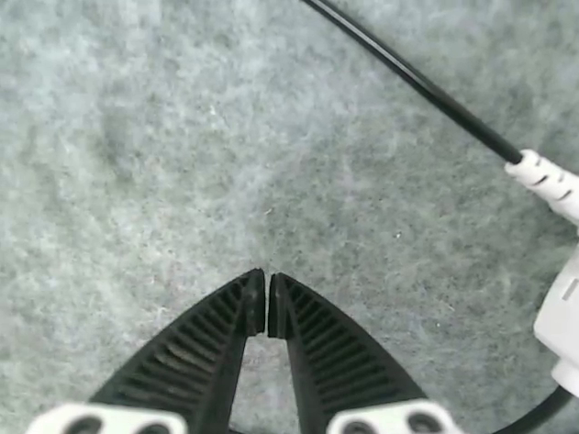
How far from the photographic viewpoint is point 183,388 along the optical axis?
8.3 cm

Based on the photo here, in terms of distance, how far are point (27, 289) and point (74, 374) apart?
0.107ft

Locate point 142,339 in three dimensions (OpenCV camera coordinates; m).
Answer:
(-0.049, 0.040, 0.138)

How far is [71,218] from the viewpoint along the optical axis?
0.419 ft

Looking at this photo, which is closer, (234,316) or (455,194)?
(234,316)

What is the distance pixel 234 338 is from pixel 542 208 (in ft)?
0.33

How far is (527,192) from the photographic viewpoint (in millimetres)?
127

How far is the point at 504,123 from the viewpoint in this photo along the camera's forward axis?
119 mm

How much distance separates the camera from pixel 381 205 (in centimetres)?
12.8

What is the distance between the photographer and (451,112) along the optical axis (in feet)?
0.39

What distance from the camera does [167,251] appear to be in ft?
0.43

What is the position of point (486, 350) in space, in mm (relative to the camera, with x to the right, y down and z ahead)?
(65, 44, 139)

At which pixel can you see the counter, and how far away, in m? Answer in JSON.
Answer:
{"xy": [136, 135], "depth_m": 0.122}

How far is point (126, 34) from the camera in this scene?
0.12 m

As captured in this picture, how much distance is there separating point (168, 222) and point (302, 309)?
5.0 cm

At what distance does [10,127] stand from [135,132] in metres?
0.04

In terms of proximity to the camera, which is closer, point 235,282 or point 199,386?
point 199,386

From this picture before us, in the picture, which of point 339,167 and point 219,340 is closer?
point 219,340
